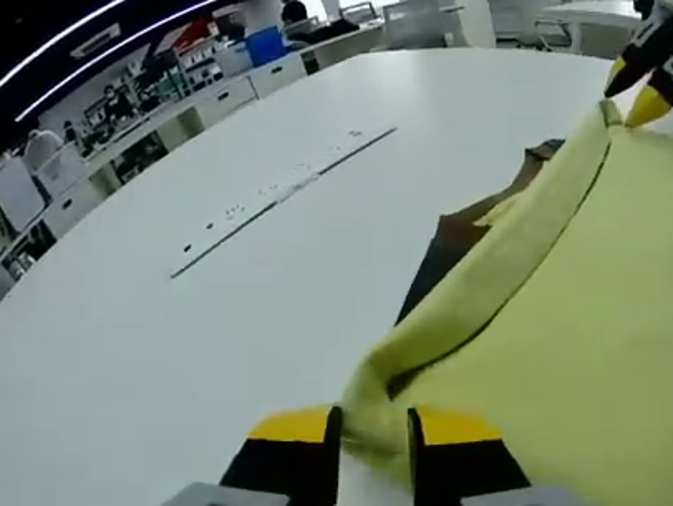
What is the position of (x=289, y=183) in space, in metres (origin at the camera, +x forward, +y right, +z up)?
(0.363, -0.050, 0.073)

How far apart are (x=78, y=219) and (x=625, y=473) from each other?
2.29 meters

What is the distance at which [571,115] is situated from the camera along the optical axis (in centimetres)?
29.3

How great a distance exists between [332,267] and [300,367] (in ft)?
0.25

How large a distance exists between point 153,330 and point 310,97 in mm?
575

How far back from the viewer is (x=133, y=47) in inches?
190.68

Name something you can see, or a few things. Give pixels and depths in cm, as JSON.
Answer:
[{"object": "white table", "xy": [154, 352], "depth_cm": 23.2}, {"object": "yellow garment", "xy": [619, 304], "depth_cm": 13.0}]

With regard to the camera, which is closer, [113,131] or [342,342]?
[342,342]

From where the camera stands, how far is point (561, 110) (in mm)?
309

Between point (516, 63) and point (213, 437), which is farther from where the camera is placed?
point (516, 63)

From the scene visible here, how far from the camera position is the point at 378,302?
0.20 m

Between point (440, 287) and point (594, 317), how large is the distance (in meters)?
0.08

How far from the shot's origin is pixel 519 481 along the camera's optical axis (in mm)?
62

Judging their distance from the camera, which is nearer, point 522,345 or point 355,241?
point 522,345

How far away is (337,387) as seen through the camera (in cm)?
16.3

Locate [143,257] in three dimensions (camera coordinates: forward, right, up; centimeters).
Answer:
(36.5, -22.6, -0.5)

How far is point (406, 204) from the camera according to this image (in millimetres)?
261

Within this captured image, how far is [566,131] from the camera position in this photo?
27.0 cm
